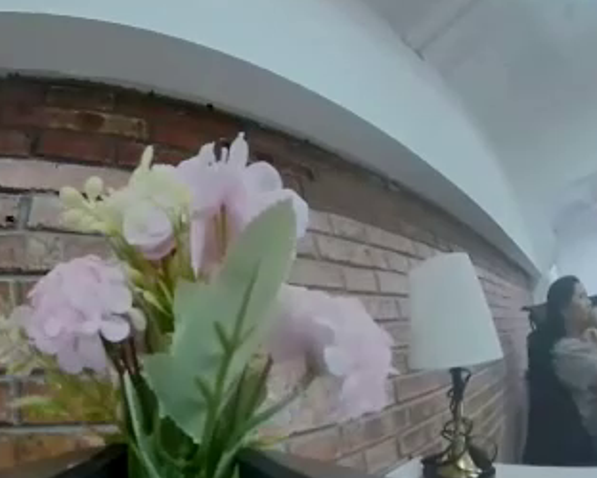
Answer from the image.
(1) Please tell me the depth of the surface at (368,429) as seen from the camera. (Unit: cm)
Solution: The distance from the camera to the surface at (368,429) is 48.3 centimeters.
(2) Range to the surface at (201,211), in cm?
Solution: From the lens, the surface at (201,211) is about 8.5 centimeters away.
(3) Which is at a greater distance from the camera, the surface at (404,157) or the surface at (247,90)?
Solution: Comparing the surface at (247,90) and the surface at (404,157), the more distant object is the surface at (404,157).
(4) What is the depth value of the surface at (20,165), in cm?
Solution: The photo places the surface at (20,165) at a depth of 26.8 centimeters.
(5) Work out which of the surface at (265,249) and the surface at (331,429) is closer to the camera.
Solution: Of the surface at (265,249) and the surface at (331,429), nearest the camera position is the surface at (265,249).
